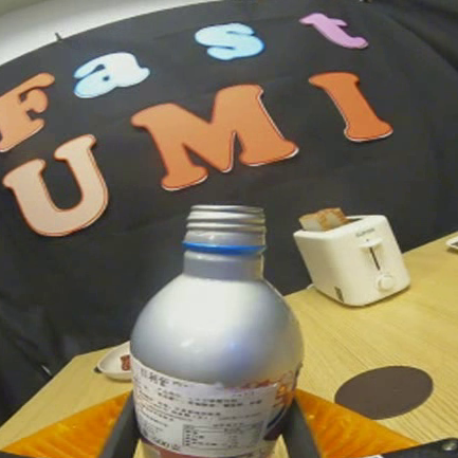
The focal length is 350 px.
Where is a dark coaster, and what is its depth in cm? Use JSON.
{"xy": [381, 394], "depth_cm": 29.0}
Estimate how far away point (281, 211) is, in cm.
83.2
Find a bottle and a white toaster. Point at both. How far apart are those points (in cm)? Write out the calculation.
Bottle: pixel (216, 341), depth ≈ 10.0 cm
White toaster: pixel (352, 256), depth ≈ 51.5 cm
Gap across the image ≈ 24.8 cm
Depth gap = 51.5 - 10.0 = 41.5 cm
Straight-line distance = √(gap across the image² + depth gap²) = √(24.8² + 41.5²) = 48.3 cm
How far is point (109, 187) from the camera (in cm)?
86.9
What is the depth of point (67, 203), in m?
0.891
